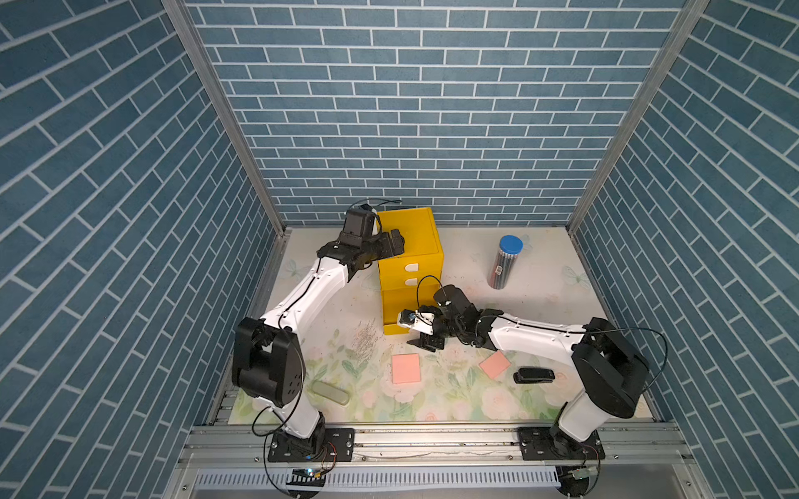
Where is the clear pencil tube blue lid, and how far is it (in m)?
(510, 245), 0.919 m
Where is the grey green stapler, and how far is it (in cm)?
(330, 392), 80.6 cm
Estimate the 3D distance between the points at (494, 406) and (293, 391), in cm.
56.1
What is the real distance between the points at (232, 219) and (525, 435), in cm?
103.3
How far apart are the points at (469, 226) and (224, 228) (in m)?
0.878
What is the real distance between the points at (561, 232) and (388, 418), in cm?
96.5
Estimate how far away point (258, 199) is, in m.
1.123
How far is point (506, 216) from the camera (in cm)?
124.2
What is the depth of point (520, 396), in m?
0.835
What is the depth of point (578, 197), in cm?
117.2
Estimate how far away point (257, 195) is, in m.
1.109
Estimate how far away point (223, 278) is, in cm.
90.4
